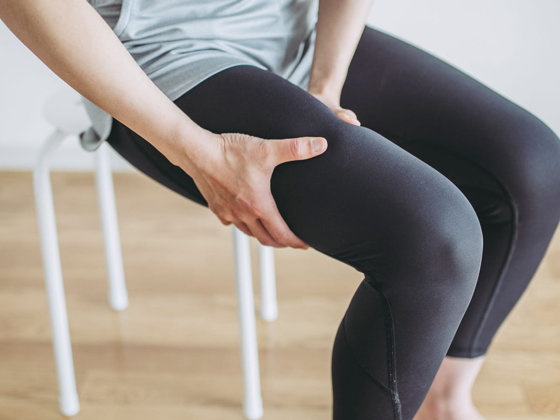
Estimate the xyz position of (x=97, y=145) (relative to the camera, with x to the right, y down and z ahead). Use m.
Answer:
(-0.21, -0.07, 0.75)

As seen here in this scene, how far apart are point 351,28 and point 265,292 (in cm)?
54

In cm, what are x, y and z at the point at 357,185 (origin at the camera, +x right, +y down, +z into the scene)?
(7, -2, 57)

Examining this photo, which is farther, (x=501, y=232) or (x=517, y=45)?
(x=517, y=45)

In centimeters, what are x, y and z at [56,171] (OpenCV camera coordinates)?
(-60, -10, 171)

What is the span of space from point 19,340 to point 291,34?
72 cm

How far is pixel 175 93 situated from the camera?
66 centimetres

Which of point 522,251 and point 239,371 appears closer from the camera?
point 522,251

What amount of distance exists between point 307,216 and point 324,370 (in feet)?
1.71

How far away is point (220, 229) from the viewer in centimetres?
145

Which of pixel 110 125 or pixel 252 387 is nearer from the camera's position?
pixel 110 125

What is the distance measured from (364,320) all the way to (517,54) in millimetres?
1133

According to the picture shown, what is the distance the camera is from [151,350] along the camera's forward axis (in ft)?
3.58

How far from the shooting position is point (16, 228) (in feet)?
4.76

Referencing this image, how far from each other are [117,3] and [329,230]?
1.09 feet

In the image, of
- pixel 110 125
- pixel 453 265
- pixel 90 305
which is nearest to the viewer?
pixel 453 265

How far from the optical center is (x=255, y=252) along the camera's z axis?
139cm

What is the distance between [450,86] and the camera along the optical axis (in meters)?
0.76

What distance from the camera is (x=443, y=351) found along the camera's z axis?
63 centimetres

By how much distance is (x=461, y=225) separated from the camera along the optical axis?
0.58 metres

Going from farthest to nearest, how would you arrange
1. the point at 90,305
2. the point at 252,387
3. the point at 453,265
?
the point at 90,305 > the point at 252,387 > the point at 453,265

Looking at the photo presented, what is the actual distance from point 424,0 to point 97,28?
3.55 ft

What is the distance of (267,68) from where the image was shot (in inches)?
30.1
